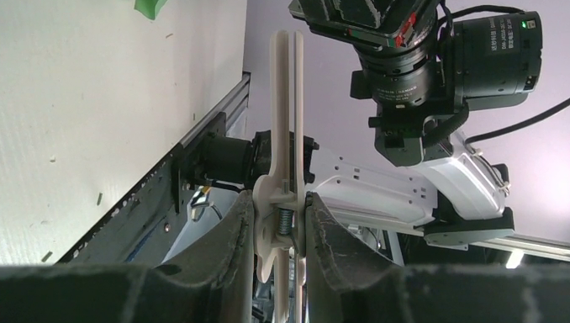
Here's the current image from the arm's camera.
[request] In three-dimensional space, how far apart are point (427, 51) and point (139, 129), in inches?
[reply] Somewhere around 9.6 inches.
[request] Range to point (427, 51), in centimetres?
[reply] 24.2 centimetres or so.
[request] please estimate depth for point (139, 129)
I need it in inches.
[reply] Roughly 12.7 inches.
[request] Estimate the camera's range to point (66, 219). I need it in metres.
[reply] I'd say 0.242 metres.
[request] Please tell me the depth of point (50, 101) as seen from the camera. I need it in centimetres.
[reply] Maybe 20.8 centimetres.
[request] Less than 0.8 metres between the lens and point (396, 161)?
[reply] Yes
